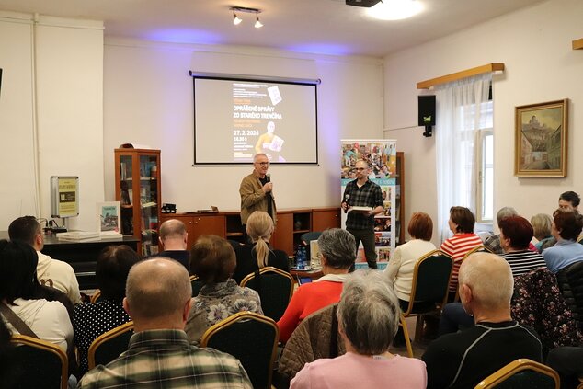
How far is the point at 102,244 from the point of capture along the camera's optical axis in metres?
4.86

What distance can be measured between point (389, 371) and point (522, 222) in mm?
2095

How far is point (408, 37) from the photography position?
8016 millimetres

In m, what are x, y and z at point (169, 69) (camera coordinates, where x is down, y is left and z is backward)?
(-1.90, 1.85, -7.96)

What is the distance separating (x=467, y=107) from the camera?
24.7 ft

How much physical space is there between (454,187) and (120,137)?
501cm

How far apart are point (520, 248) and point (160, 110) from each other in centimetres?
593

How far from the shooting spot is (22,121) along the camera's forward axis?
6500mm

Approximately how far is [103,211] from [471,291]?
14.6ft

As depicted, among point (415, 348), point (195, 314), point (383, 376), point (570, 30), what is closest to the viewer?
point (383, 376)

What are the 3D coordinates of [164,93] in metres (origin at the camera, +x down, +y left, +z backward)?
(-1.53, 1.93, -7.93)

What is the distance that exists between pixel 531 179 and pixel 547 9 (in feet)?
6.73

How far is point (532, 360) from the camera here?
1.85 m

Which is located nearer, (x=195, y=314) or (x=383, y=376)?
(x=383, y=376)

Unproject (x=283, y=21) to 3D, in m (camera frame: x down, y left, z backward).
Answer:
(-2.34, 0.11, -7.08)

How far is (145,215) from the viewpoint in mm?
7191

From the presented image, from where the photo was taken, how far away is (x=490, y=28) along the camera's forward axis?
7117mm

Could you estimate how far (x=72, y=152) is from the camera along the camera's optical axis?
6.74 meters

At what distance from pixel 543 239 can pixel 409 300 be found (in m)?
1.32

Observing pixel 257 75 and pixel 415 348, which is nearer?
pixel 415 348

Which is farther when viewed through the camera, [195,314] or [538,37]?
[538,37]

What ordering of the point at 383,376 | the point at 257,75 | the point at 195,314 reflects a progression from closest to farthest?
the point at 383,376 → the point at 195,314 → the point at 257,75

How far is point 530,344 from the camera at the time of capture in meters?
1.99
